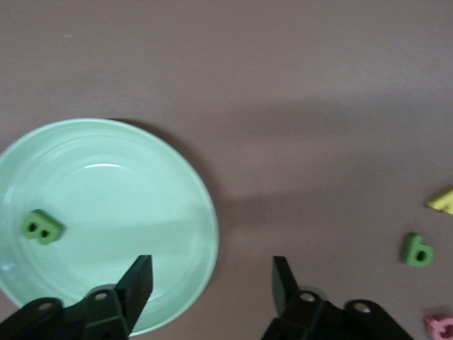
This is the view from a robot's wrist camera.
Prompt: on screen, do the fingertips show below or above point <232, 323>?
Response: Above

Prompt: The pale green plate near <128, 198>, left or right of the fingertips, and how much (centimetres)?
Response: Left: 8.1 centimetres

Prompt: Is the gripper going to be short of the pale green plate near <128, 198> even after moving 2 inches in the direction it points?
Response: Yes

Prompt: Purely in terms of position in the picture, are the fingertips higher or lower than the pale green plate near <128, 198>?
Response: Lower

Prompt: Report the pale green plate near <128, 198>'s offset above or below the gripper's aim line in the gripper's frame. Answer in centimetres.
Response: Up: 3.1 centimetres

